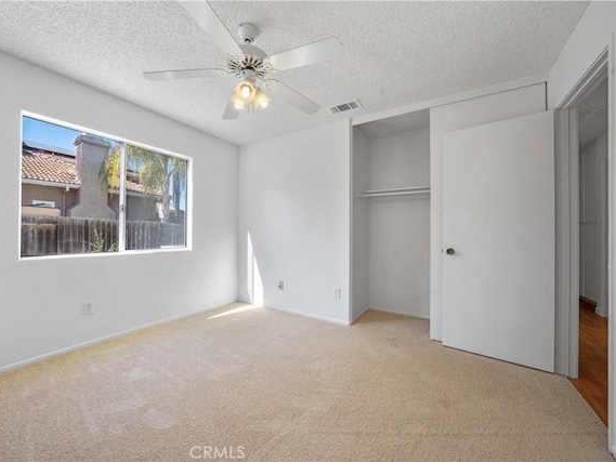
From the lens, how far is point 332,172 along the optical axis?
3504 millimetres

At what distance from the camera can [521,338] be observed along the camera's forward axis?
2351mm

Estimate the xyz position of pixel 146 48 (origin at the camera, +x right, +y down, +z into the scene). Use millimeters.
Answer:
(-1211, -1370, 2003)

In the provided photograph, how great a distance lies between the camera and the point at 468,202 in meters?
2.60

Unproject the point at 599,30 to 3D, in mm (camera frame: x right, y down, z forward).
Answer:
(1662, -1146, 1613)

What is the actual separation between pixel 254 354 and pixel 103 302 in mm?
1657

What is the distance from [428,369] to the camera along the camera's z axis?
89.9 inches

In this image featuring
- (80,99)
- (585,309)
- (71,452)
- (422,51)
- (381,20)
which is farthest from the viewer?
(585,309)

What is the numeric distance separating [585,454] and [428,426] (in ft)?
2.42

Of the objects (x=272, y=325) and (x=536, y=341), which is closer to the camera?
(x=536, y=341)

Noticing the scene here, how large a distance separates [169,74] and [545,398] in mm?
3290

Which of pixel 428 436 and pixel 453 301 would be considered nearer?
pixel 428 436

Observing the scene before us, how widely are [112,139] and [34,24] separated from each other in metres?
1.18

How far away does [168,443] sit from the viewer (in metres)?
1.46

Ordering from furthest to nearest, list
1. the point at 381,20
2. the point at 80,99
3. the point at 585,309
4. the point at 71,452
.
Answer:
1. the point at 585,309
2. the point at 80,99
3. the point at 381,20
4. the point at 71,452

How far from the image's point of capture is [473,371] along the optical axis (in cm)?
225

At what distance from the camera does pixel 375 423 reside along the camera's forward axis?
5.39 ft

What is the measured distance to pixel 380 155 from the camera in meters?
4.00

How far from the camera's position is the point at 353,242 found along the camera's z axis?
3.48 meters

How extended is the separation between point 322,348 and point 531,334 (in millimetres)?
1769

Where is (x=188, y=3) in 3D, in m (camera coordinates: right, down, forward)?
(-0.53, -1.01, 1.19)

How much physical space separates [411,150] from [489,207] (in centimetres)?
156

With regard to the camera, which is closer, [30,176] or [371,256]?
[30,176]
